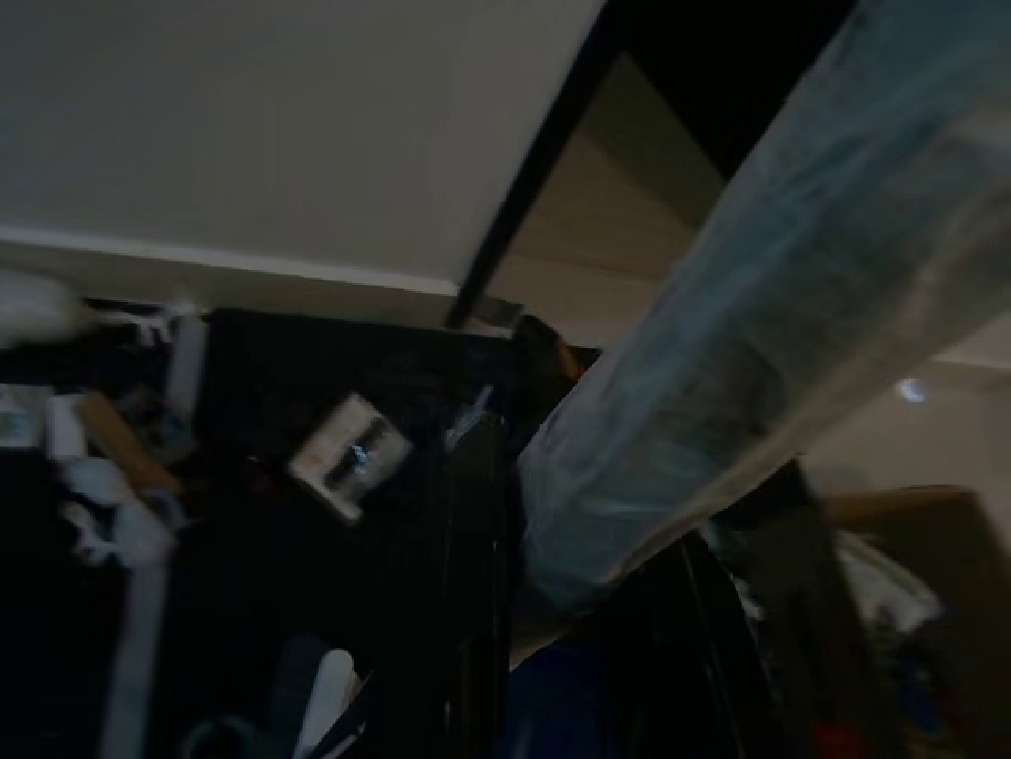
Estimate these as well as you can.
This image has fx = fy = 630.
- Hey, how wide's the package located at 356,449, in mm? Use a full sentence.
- For the package located at 356,449, the width is 100 mm.
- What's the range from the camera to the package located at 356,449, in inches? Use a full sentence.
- From where the picture was taken, the package located at 356,449 is about 24.6 in away.
